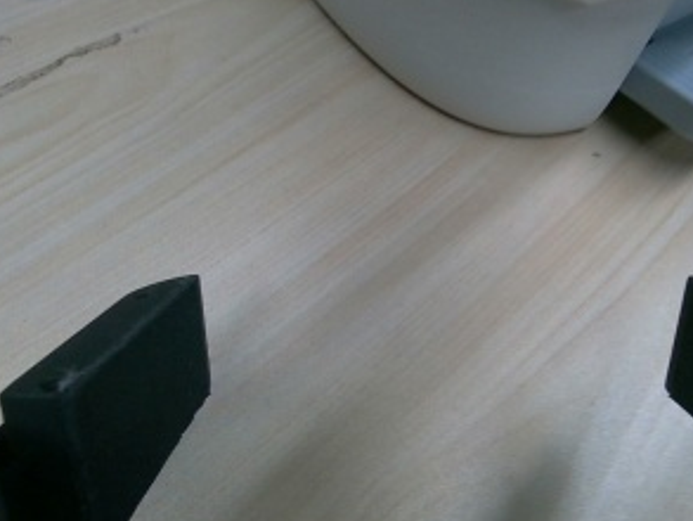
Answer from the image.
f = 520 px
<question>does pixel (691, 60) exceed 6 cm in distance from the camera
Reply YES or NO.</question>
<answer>YES</answer>
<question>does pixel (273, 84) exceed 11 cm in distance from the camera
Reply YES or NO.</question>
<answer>YES</answer>
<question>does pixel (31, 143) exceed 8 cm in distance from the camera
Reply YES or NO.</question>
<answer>YES</answer>
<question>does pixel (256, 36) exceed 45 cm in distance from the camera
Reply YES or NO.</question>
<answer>NO</answer>
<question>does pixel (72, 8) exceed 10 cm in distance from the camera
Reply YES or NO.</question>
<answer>YES</answer>
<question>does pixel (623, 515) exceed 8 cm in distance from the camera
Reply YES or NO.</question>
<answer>YES</answer>
